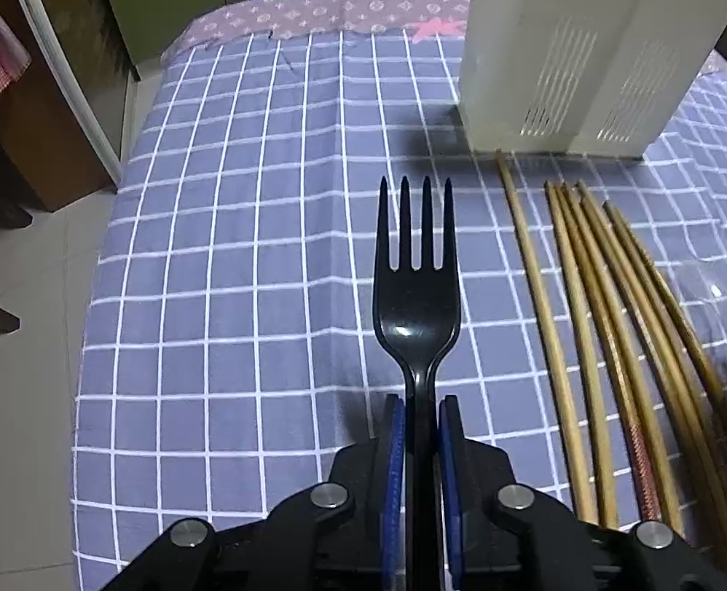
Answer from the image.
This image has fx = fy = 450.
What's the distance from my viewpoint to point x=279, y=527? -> Approximately 70 mm.
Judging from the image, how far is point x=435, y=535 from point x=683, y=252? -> Roughly 239 mm.
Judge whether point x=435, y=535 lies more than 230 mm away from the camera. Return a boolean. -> false
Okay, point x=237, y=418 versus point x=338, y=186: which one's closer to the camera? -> The closer one is point x=237, y=418.
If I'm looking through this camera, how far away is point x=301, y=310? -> Estimated at 218 mm.
